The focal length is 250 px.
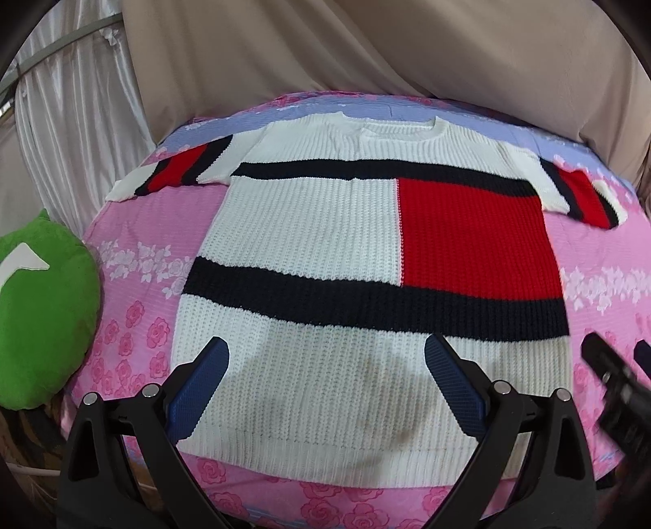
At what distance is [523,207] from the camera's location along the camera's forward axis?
239mm

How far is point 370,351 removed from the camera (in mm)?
184

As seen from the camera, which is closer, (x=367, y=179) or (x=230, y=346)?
(x=230, y=346)

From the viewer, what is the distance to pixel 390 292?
8.13 inches

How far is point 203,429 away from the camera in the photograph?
15.9cm

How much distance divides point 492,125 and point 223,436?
691 mm

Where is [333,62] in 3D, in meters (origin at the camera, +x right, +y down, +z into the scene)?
(0.023, -0.492, 0.442)

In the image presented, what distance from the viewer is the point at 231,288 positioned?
8.82 inches

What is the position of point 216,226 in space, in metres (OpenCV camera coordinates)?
(-0.123, -0.049, 0.264)

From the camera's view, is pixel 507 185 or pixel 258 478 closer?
pixel 258 478

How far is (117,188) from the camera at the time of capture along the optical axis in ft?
1.355

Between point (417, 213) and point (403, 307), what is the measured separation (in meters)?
0.109

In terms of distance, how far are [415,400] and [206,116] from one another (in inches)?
30.24

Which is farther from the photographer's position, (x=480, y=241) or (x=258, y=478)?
(x=480, y=241)

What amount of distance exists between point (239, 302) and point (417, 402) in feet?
0.564

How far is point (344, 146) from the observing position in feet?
1.073

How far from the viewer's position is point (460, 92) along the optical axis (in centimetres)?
41.2
